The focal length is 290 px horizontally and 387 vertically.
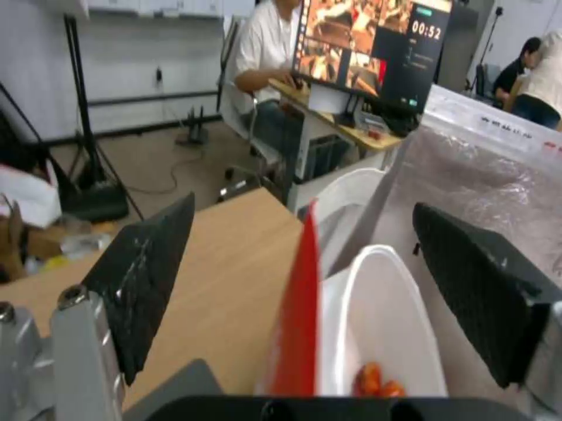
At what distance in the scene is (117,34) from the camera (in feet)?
7.912

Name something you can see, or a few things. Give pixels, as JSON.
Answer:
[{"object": "red panel", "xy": [299, 316]}, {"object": "white bowl", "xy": [374, 316]}]

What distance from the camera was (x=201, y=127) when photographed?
2.968 metres

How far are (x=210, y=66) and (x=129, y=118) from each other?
3.175 ft

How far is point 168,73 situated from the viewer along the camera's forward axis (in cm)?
284.4

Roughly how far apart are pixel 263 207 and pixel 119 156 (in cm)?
215.8

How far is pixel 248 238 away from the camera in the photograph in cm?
63.6

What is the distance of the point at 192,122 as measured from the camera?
2956mm

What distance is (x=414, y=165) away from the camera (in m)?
0.319

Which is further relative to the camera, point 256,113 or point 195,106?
point 195,106

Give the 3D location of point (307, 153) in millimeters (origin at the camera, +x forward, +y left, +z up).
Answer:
(1556, -144, 242)

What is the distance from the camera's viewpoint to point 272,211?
2.390 feet

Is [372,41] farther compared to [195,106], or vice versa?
[195,106]

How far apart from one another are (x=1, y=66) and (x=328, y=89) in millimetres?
2426

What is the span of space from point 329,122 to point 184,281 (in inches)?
38.85

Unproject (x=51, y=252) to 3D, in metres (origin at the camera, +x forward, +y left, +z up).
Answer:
(1.358, 1.111, -0.148)

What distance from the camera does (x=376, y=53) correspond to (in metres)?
1.220
